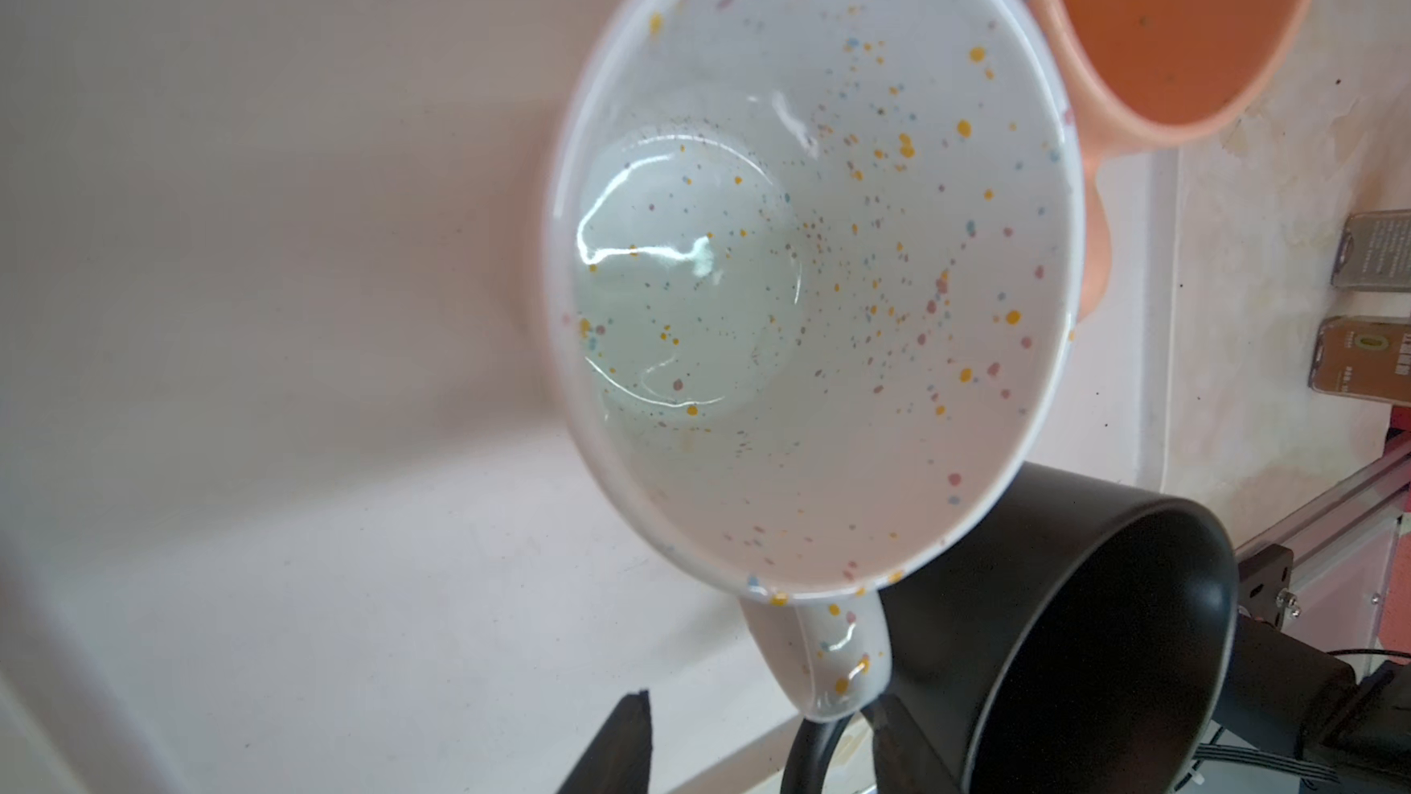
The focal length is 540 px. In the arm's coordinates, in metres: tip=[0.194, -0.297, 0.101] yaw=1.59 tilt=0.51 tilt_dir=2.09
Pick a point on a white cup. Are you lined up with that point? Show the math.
White cup: pixel (801, 273)
Where the gripper would land: (645, 526)
Offset right in the picture ≈ 0.043 m
Offset up in the picture ≈ 0.071 m
Picture right, in the arm's axes = (cos(yaw), sin(yaw)) = (cos(1.59), sin(1.59)) = (-0.019, 1.000)
Picture up, in the arm's axes = (-sin(yaw), cos(yaw)) = (-1.000, -0.019)
Move = offset right × picture right + offset up × picture up = 0.043 × (-0.019, 1.000) + 0.071 × (-1.000, -0.019) = (-0.072, 0.042) m
Target = tip + move = (0.194, -0.297) + (-0.072, 0.042) = (0.122, -0.255) m
Length of the move = √((-0.072)² + 0.042²) = 0.083 m
Lined up (within 0.02 m)? 0.083 ≥ 0.02, so no
